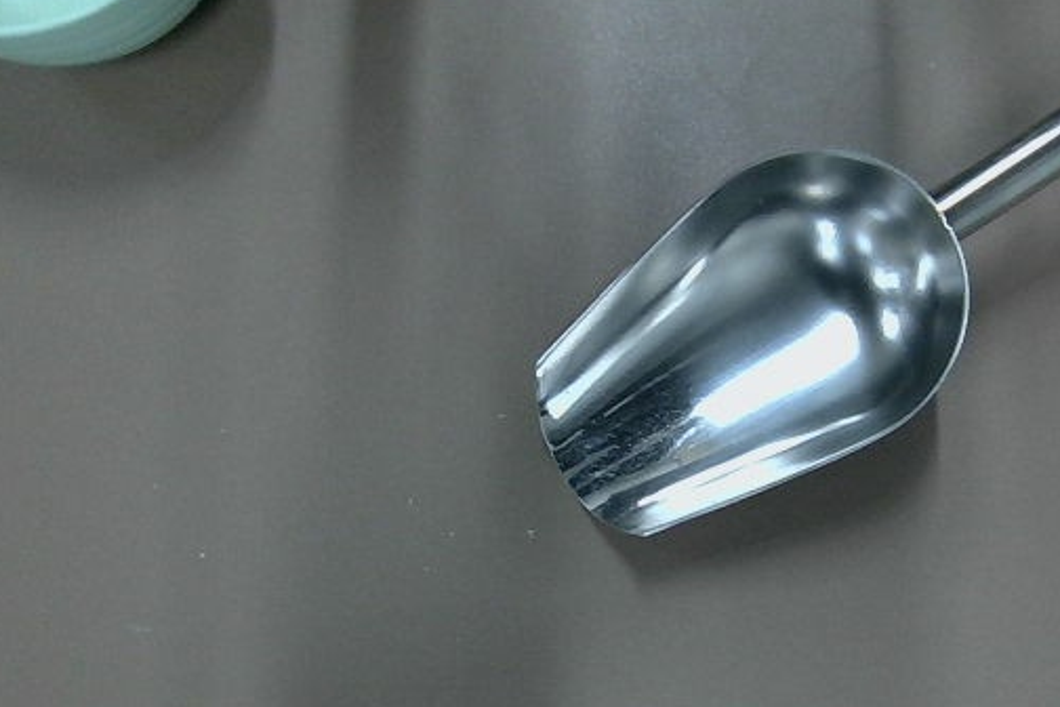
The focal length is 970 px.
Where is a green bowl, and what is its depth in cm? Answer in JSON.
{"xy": [34, 26], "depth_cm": 30.7}
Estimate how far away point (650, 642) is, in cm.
33.7
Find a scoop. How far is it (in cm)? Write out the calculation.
Position in the image: (787, 327)
Edge pixels: (827, 152), (941, 380)
Span in pixels = √((941 − 827)² + (380 − 152)²) = 255 px
True span ≈ 8.2 cm
Depth = focal length × true span / span in pixels = 970 × 8.2 / 255 = 31.2 cm
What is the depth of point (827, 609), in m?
0.338
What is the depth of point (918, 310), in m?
0.315
